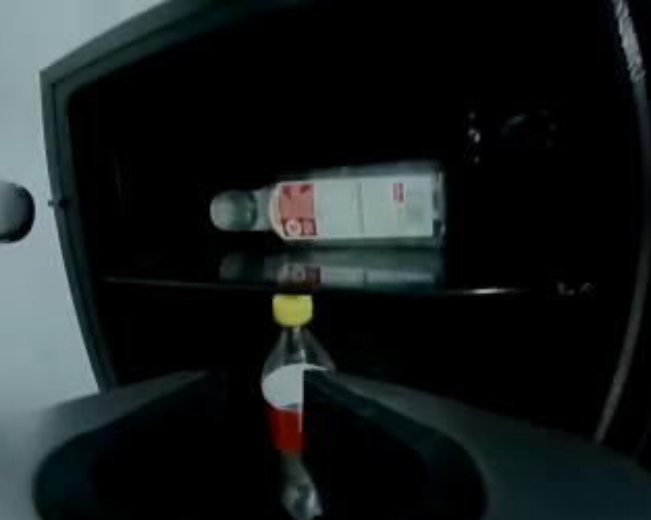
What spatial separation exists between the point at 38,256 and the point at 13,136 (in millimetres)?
224

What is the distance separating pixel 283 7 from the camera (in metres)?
0.123

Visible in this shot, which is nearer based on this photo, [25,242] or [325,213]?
[325,213]

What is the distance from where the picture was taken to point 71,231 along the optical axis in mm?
189

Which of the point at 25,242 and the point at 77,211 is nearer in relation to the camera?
the point at 77,211

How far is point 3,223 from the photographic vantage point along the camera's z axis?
0.077 metres

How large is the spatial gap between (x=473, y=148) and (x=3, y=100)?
0.675 meters

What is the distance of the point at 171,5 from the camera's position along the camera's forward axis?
5.15 inches

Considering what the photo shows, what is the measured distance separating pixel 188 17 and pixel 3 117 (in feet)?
1.680

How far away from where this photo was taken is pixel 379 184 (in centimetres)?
20.5

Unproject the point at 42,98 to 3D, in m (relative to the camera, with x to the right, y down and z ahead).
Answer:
(-0.218, -0.123, 0.163)

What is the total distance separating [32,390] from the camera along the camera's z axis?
0.393 metres

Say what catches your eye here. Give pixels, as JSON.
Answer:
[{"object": "clear white-capped bottle", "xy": [333, 209]}, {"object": "shelf", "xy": [489, 286]}, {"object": "yellow-capped bottle", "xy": [288, 400]}]

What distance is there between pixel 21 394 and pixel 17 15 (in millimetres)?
703

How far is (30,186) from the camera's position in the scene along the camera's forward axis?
0.391 m

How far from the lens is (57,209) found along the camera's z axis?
0.607 ft

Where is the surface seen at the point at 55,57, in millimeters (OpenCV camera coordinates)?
(-520, -394, 393)

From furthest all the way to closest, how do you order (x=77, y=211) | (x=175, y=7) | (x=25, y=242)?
(x=25, y=242), (x=77, y=211), (x=175, y=7)
